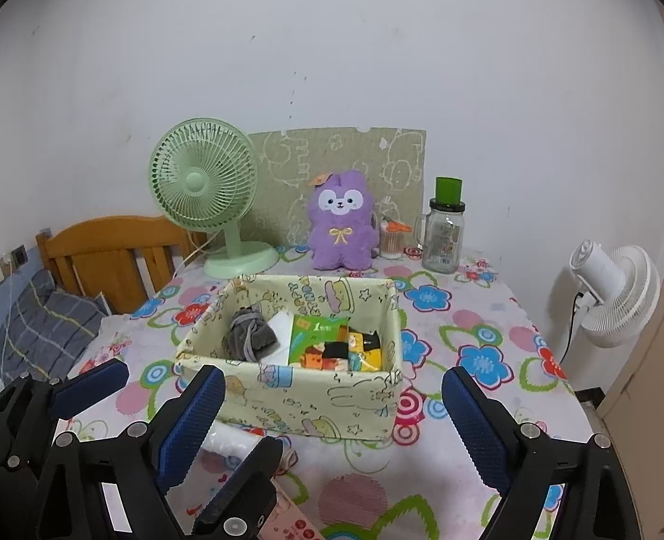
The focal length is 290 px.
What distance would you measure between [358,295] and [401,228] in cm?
27.4

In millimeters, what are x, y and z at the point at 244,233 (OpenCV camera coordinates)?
(-230, -97, 733)

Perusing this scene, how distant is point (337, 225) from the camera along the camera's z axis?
0.568 meters

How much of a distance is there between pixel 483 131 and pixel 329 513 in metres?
0.738

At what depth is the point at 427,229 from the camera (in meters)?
0.554

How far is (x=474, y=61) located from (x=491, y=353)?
2.045 feet

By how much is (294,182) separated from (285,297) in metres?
0.395

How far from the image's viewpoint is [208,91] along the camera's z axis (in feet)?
1.889

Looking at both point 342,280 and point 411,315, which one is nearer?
point 342,280

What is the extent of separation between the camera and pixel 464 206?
0.508m

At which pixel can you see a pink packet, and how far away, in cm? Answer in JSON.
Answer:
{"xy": [298, 537], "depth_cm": 15.0}

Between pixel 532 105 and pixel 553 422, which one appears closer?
pixel 553 422

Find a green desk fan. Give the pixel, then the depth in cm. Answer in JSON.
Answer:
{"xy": [206, 188], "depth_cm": 45.4}

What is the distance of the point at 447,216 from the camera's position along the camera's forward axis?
0.517 meters

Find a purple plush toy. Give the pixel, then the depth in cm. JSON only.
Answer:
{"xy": [342, 221], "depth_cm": 56.8}

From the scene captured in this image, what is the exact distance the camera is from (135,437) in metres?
0.060

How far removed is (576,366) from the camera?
31.87 inches

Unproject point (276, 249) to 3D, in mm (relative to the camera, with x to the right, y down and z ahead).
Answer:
(-135, -51, 704)

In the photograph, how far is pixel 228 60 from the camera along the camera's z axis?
539 mm

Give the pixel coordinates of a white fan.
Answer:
(618, 292)

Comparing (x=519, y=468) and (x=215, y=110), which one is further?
(x=215, y=110)

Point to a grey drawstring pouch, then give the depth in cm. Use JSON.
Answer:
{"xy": [248, 337], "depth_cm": 28.4}

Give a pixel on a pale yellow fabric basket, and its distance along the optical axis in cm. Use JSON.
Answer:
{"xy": [288, 400], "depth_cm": 22.1}
